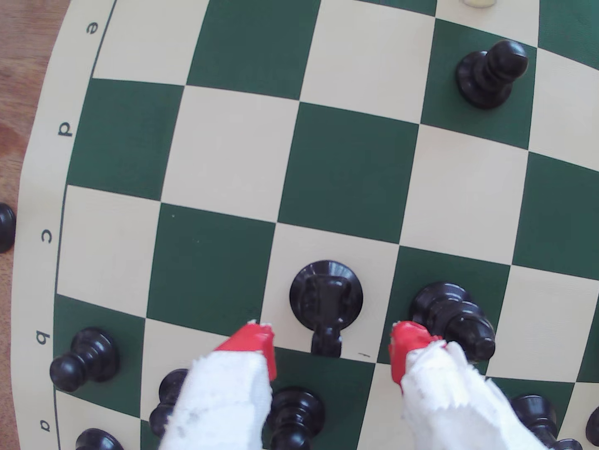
Q: Could you work out the distance between the spot at (397, 56) and the spot at (402, 176)? Report lengths in m.
A: 0.038
Q: Range to the spot at (283, 73)? Report lengths in m.
A: 0.151
Q: Guess how far the spot at (397, 56) is from the lens. Report lengths in m.
A: 0.150
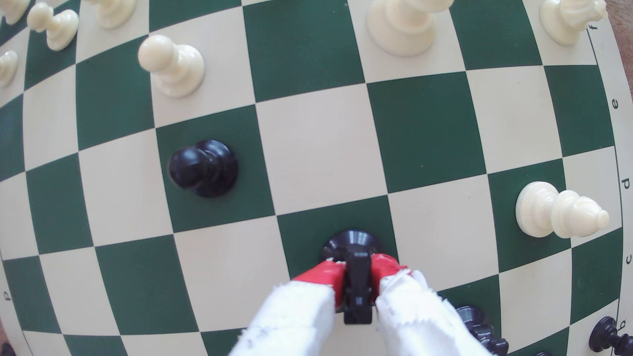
Q: Could you work out the distance between the spot at (53, 244) and the spot at (611, 103)? Report lengths in m.
A: 0.249
Q: Range to the spot at (373, 227)? Report lengths in m.
A: 0.133
Q: Guess how far the dark green square located at (301, 239) is from the lens. Report lengths in m.
A: 0.132
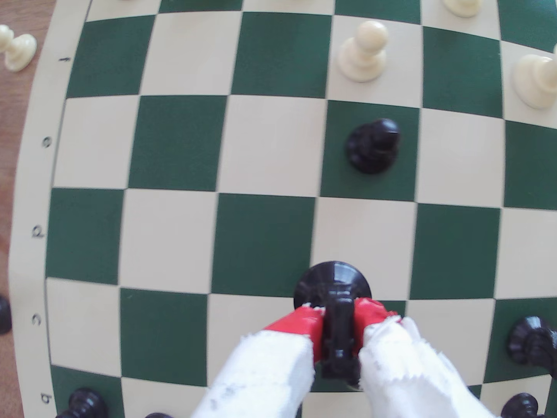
Q: Could you work out the distance between the spot at (327, 95) and the spot at (426, 229)? Report lengths in m.
A: 0.063
Q: Range to the spot at (27, 130)? Report lengths in m.
A: 0.179
Q: Guess how far the spot at (304, 58) is from the lens. Report lengths in m.
A: 0.176
